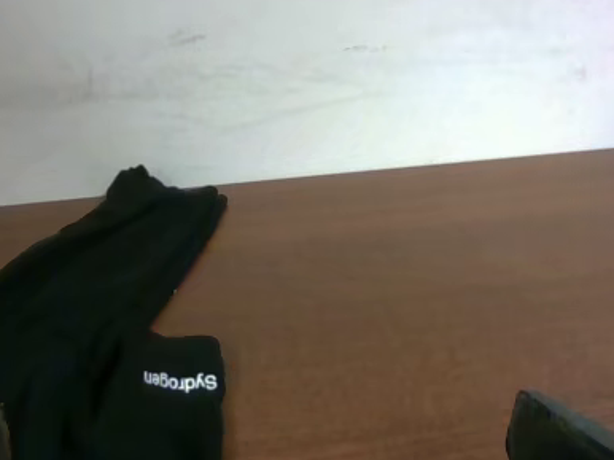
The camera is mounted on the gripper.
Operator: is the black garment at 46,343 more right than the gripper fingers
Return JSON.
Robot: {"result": false}
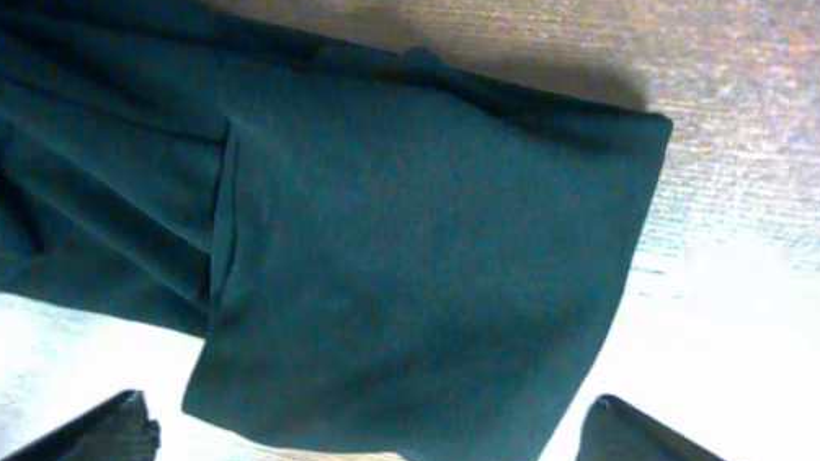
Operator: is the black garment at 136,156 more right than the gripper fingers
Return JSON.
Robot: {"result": false}
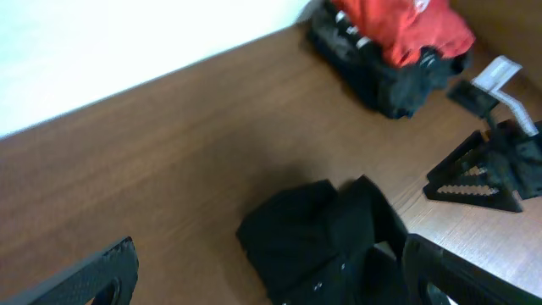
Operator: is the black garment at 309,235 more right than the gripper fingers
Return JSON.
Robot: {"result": true}
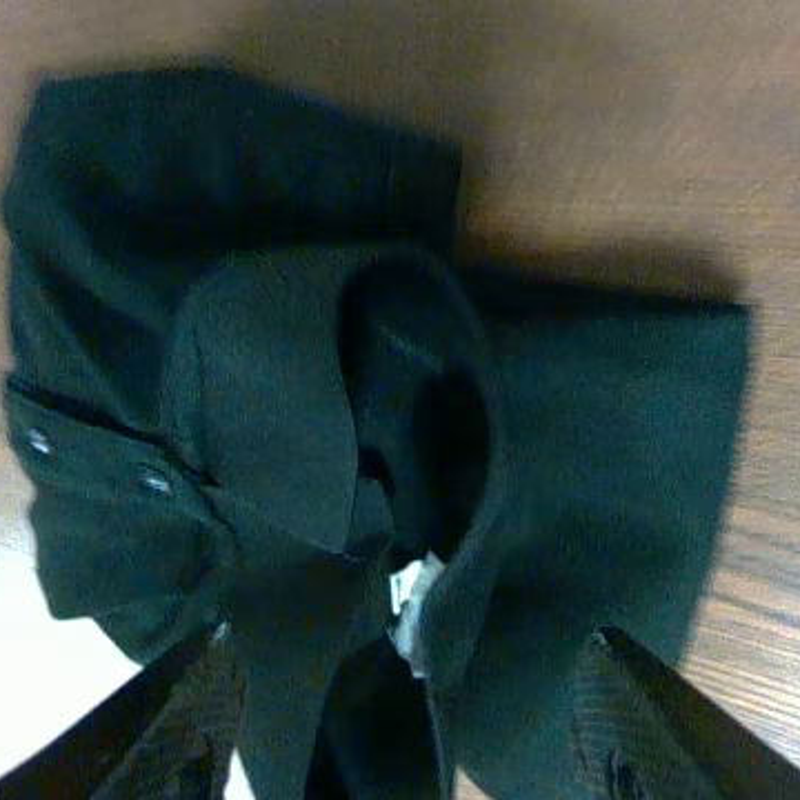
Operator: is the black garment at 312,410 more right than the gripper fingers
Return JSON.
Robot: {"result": false}
